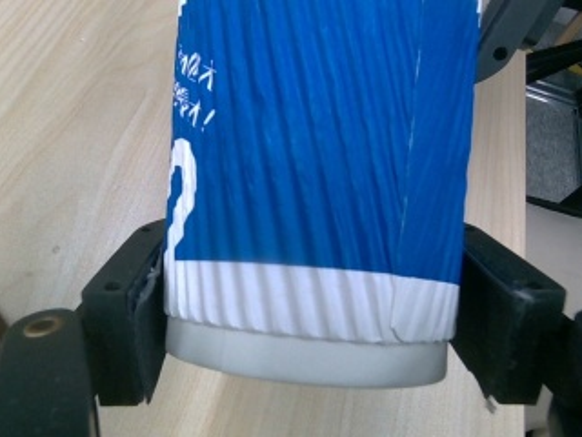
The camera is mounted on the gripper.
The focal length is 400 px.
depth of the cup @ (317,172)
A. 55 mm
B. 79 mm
A.
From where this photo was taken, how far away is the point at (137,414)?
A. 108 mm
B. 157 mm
B.
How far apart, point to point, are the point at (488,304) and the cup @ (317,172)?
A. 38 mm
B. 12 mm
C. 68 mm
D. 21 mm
A.
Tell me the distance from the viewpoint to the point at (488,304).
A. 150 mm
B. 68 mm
B.
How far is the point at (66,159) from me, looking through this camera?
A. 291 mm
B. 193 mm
B.
